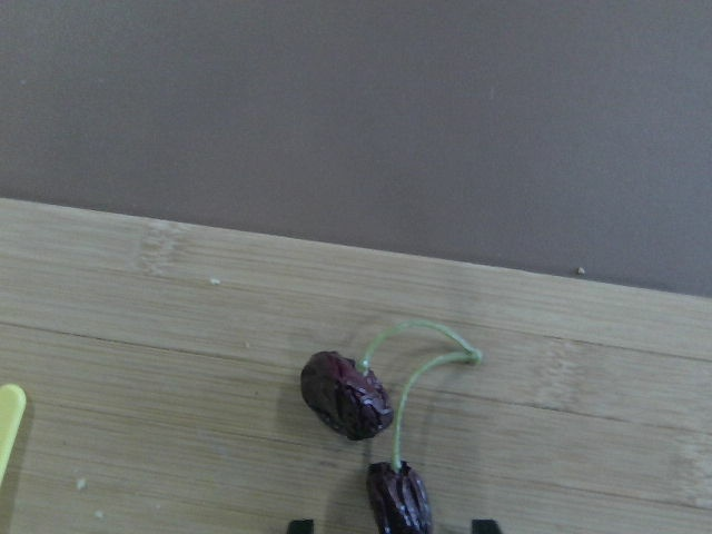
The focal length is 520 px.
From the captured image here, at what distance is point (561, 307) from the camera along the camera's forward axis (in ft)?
0.558

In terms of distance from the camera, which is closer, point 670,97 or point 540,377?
point 540,377

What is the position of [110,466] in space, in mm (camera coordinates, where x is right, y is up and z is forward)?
(-77, -62, 163)

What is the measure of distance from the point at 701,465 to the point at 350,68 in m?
0.181

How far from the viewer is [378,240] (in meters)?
0.187

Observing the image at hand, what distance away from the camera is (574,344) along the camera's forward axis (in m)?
0.168

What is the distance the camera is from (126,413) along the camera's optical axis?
0.542 feet

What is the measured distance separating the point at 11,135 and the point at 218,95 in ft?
0.262

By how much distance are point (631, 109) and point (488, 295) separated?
0.308ft

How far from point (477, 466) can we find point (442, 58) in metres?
0.147

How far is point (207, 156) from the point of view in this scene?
19.3 cm

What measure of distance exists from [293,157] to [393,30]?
0.210 ft

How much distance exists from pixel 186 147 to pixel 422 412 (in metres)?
0.128

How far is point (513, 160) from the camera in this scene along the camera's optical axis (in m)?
0.191

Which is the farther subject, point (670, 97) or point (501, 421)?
point (670, 97)

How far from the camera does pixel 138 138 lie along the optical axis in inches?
7.67

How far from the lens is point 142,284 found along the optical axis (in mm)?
172

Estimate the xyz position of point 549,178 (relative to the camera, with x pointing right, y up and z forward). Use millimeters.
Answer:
(71, 34, 190)

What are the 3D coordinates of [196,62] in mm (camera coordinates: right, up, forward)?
(-62, 80, 200)

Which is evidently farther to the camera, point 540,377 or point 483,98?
point 483,98

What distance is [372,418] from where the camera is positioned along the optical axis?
14.6 cm
